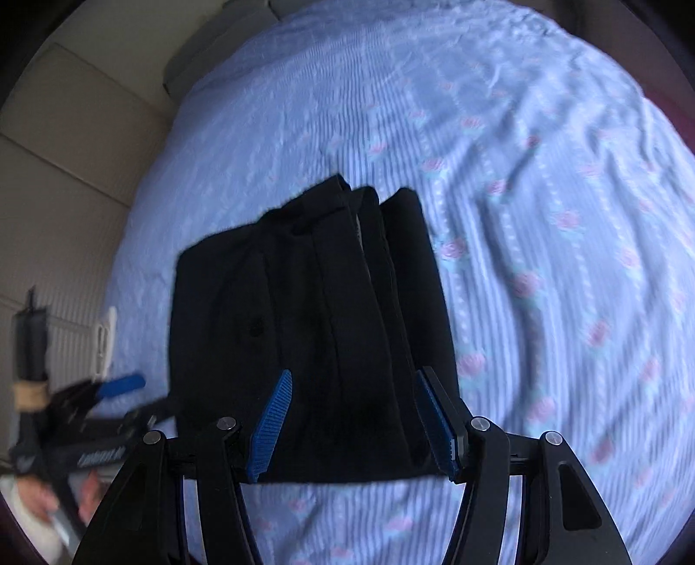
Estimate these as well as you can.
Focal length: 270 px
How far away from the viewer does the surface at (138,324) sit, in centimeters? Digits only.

44.7

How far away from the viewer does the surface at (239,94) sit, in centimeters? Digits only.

56.8

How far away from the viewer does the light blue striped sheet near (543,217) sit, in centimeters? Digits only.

16.5

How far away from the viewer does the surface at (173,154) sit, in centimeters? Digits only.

72.3

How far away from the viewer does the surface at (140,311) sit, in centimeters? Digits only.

45.3

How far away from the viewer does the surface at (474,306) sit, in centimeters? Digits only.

17.7

